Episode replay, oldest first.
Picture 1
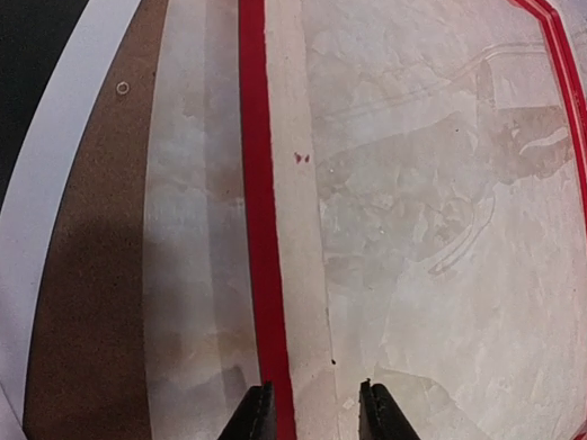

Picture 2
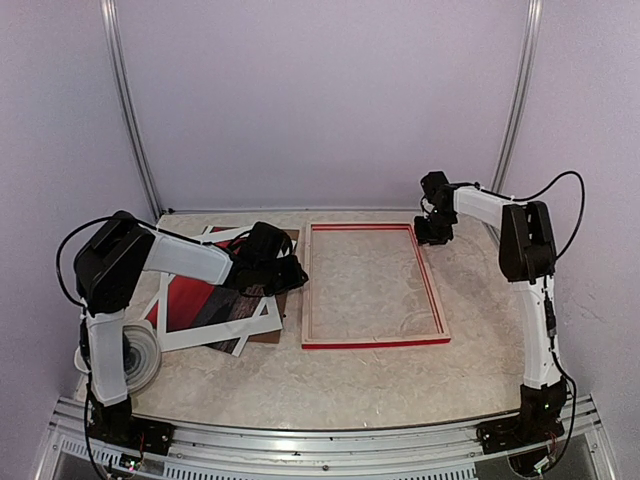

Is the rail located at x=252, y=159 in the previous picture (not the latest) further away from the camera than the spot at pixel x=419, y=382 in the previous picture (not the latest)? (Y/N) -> N
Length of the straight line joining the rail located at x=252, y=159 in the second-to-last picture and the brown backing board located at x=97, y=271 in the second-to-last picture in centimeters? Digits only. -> 6.2
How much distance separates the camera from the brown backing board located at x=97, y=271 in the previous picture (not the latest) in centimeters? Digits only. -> 10.1
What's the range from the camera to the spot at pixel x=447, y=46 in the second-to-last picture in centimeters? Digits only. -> 20.2
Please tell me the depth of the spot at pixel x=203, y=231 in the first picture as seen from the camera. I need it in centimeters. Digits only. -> 12.1
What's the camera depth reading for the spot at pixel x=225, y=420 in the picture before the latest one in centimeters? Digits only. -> 11.6
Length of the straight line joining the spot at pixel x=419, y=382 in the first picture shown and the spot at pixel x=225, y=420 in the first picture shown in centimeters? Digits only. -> 8.9
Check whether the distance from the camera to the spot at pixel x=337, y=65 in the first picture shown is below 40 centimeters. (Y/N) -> Y
